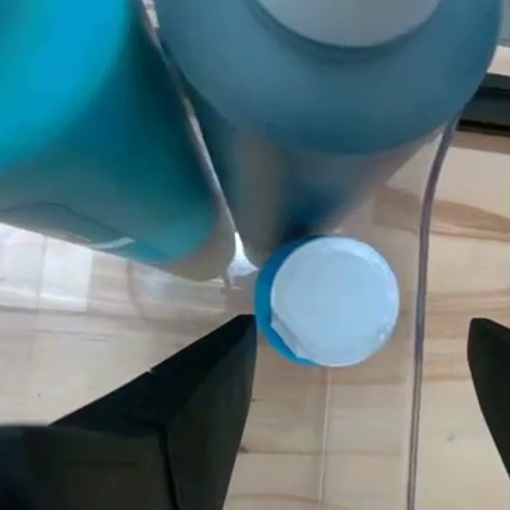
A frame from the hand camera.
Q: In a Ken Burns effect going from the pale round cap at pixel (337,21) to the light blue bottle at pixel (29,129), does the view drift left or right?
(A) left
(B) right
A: (A)
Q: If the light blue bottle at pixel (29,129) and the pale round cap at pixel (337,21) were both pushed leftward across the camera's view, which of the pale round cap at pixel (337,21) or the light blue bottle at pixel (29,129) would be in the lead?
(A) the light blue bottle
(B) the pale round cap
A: (A)
